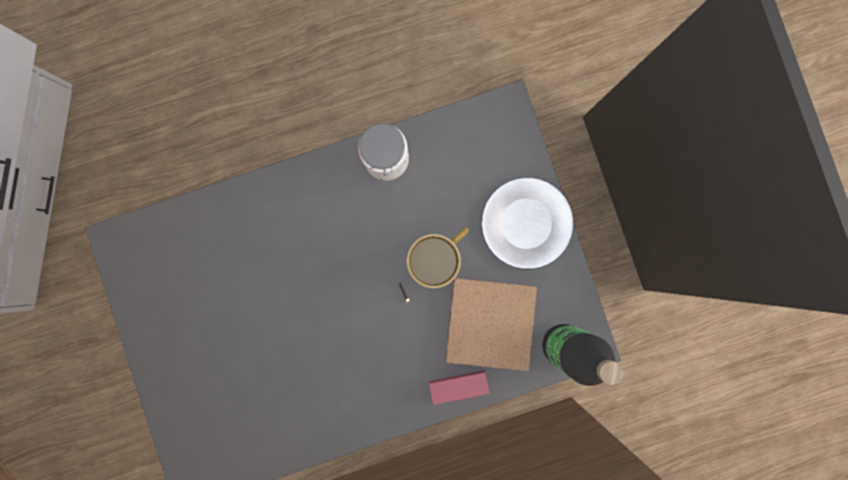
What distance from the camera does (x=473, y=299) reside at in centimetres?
114.6

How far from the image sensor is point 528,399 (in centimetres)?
195.7

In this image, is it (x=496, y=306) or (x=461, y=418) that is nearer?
(x=496, y=306)

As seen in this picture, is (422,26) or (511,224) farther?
(422,26)

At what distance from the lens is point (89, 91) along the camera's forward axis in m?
1.99

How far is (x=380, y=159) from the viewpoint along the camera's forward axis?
1.05m

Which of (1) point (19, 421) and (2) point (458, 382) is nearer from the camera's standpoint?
(2) point (458, 382)

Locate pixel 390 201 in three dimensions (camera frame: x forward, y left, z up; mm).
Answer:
(1178, 60, 69)

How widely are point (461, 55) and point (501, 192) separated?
3.144 ft

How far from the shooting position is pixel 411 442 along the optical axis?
76.90 inches

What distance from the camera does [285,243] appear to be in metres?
1.18

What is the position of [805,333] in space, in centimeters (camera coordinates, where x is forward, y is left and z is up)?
(196.4, -113.8, -27.9)

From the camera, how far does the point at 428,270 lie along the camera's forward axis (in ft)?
3.84

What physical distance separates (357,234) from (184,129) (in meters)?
1.06

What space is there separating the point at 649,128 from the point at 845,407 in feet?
3.73

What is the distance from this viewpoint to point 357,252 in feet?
3.85

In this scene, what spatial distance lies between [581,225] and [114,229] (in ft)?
4.27
